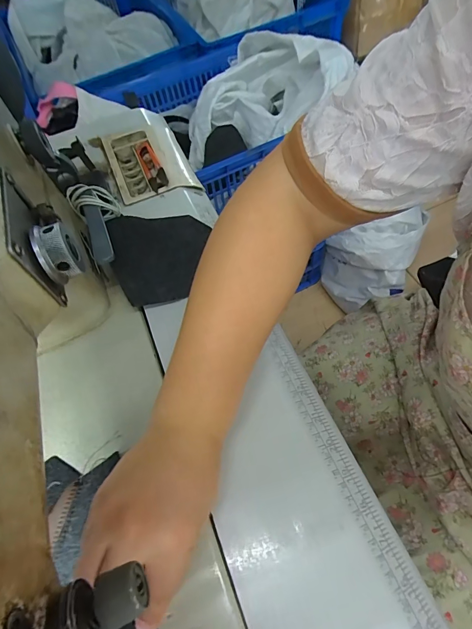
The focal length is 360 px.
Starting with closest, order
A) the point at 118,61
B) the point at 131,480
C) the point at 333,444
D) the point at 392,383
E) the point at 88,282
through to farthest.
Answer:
the point at 131,480
the point at 333,444
the point at 88,282
the point at 392,383
the point at 118,61

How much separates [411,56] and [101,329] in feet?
1.064

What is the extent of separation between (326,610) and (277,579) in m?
0.035

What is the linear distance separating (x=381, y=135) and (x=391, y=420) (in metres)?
0.349

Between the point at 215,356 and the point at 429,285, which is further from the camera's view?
the point at 429,285

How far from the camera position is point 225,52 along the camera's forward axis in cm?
88.4

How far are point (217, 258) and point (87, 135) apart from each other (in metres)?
0.378

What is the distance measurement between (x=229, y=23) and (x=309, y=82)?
2.251ft

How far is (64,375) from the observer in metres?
0.337

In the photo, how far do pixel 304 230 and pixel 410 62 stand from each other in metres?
0.117

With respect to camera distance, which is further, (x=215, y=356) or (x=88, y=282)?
(x=88, y=282)

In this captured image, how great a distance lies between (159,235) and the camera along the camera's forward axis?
15.34 inches

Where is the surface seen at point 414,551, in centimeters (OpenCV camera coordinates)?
(19.1, 25.4, 38.5)

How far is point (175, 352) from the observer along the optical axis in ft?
0.888

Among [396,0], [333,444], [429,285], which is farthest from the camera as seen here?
[396,0]

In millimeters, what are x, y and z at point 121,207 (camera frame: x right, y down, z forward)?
(-140, -131, 441)

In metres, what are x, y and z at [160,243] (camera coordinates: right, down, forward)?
(-0.081, -0.076, 0.384)

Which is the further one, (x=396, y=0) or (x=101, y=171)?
(x=396, y=0)

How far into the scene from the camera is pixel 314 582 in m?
0.244

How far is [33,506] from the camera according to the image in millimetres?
160

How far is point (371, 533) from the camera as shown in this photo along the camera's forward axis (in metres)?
0.262

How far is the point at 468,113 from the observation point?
195 millimetres

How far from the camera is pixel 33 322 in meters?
0.224
